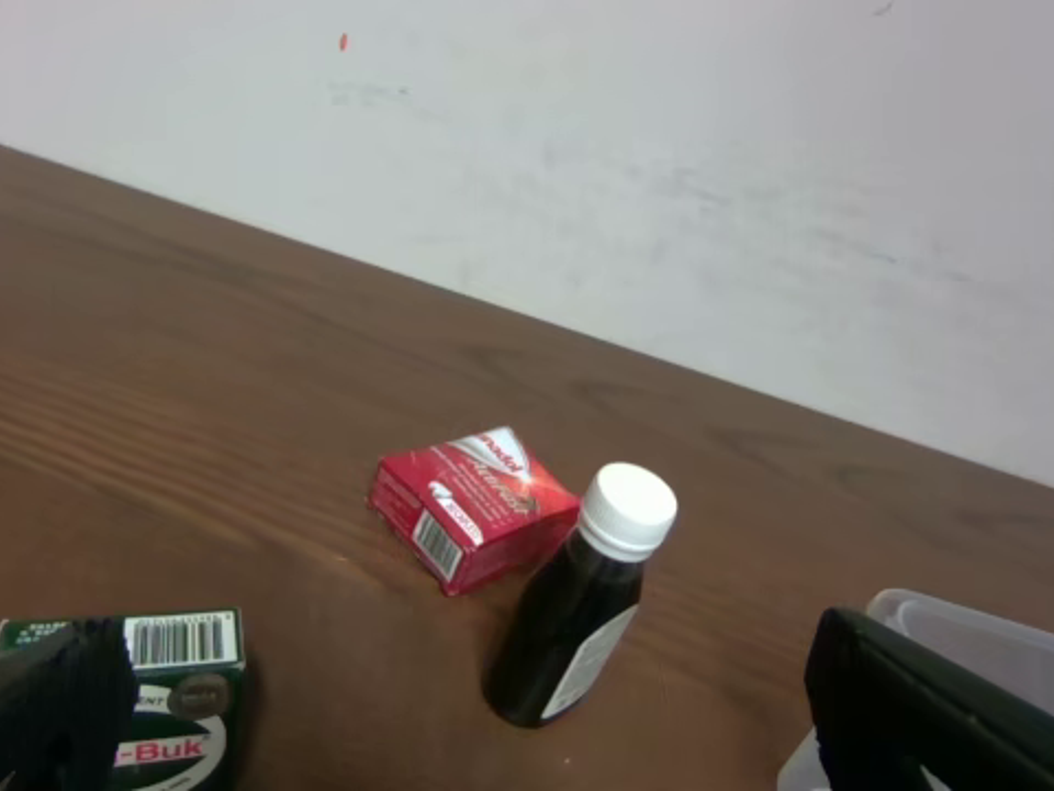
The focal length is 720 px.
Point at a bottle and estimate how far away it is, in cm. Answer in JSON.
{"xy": [576, 607], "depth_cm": 25.6}
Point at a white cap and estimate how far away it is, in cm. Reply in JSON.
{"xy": [631, 504], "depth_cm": 24.3}
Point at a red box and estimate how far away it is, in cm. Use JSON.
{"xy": [475, 504], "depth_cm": 33.4}
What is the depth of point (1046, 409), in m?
0.587
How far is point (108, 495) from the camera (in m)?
0.330
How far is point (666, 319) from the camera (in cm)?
61.6
